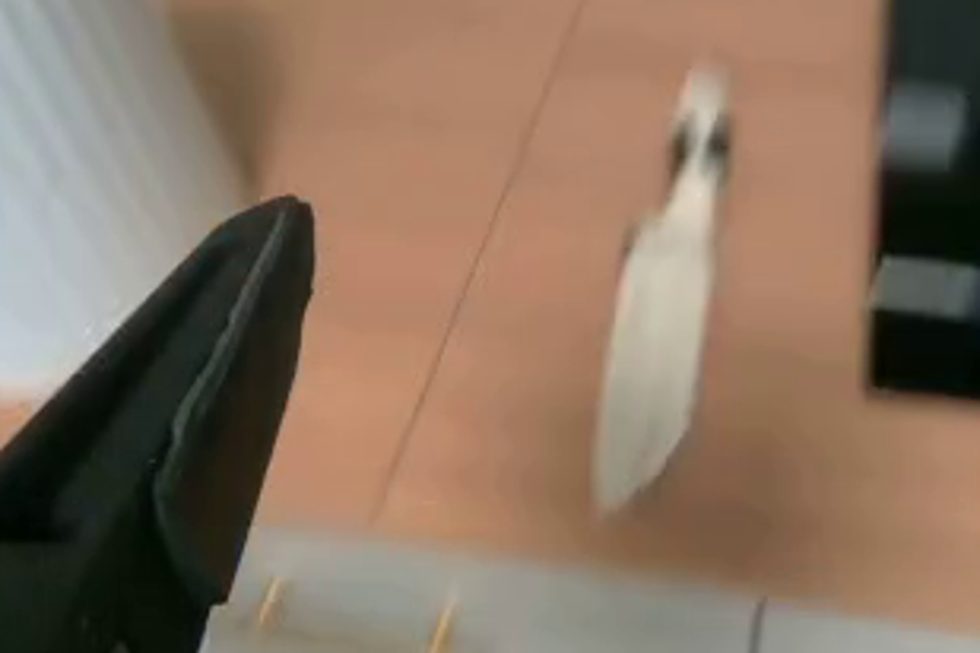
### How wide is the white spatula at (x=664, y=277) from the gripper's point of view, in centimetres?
For the white spatula at (x=664, y=277), the width is 3.9 centimeters.

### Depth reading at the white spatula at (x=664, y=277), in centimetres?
The distance between the lens and the white spatula at (x=664, y=277) is 45.7 centimeters.

